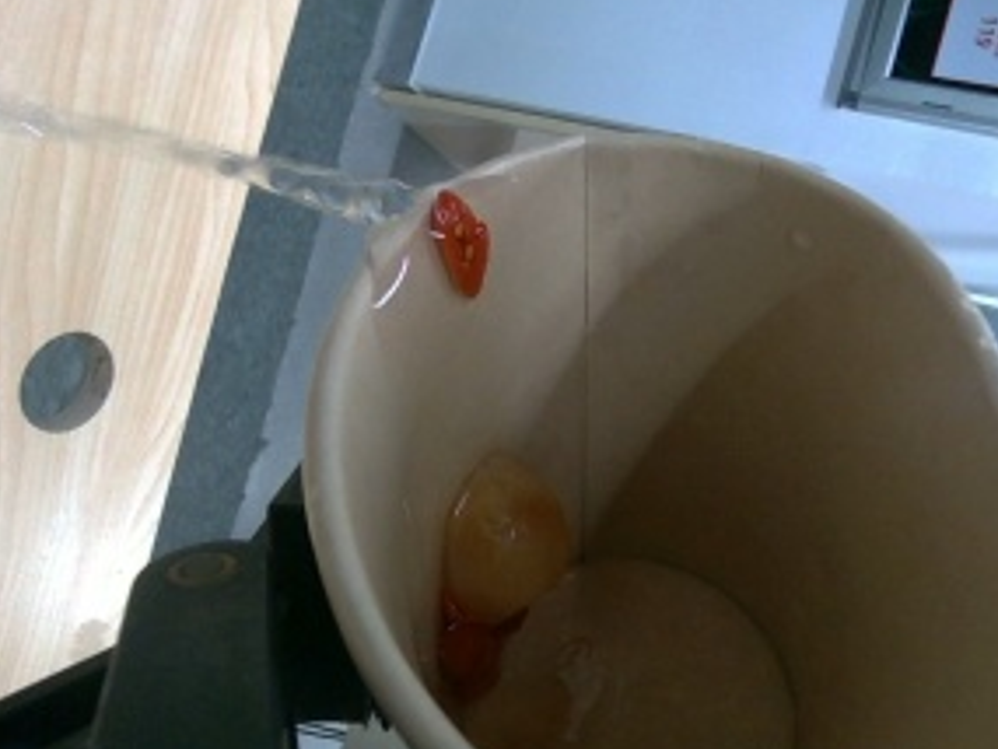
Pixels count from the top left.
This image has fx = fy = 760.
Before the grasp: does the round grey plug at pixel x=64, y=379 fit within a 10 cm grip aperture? Yes.
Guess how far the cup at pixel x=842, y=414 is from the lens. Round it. Approximately 0.10 m.
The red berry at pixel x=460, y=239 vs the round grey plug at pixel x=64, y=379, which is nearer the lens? The red berry.
